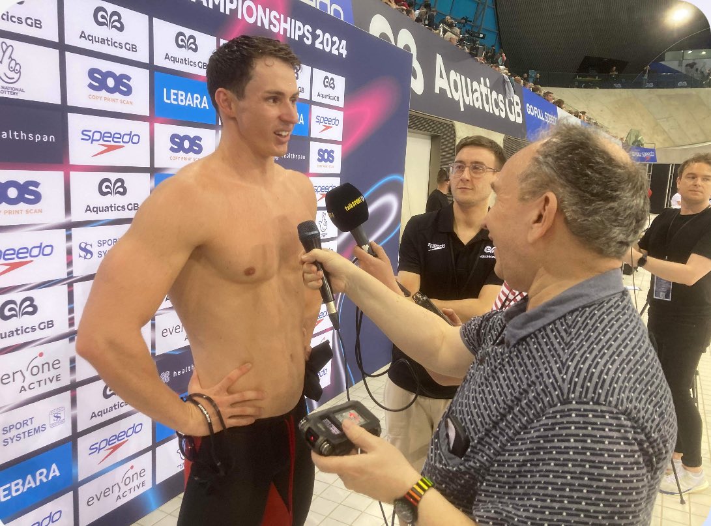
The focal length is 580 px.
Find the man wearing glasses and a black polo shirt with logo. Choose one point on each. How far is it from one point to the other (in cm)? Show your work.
Man wearing glasses: at (447, 283), depth ≈ 176.7 cm
Black polo shirt with logo: at (440, 280), depth ≈ 177.3 cm
Offset in the image plane ≈ 2.2 cm
Depth offset = 177.3 - 176.7 = 0.6 cm
Total distance = sqrt(offset in the image plane^2 + depth offset^2) = sqrt(2.2^2 + 0.6^2) = 2.3 cm
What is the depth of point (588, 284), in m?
0.890
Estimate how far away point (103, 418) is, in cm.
173.6
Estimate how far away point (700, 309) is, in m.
2.186
